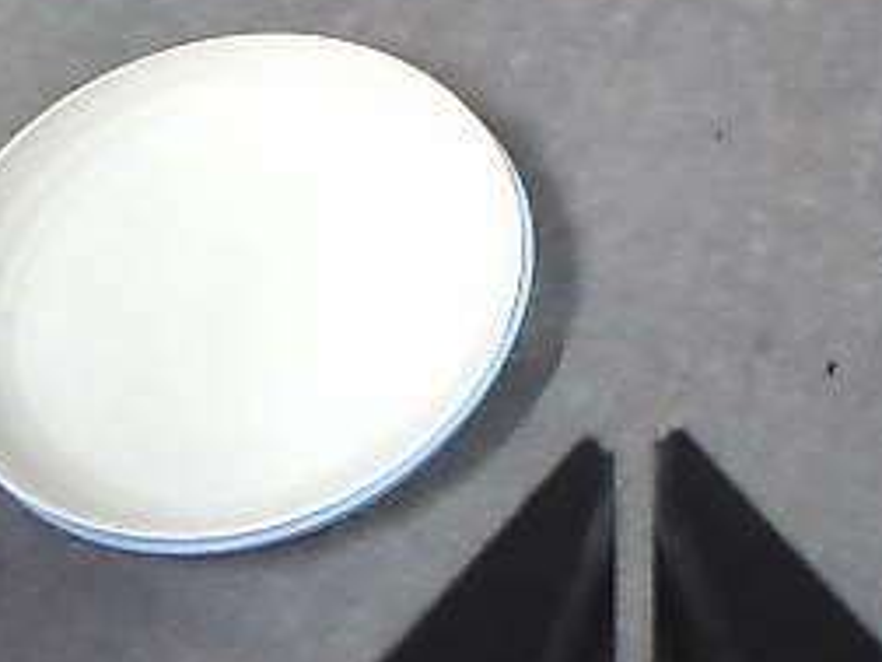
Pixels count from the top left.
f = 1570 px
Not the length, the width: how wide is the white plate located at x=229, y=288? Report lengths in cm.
Maybe 19.7 centimetres.
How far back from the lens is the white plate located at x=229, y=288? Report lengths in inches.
Somewhere near 21.9 inches.
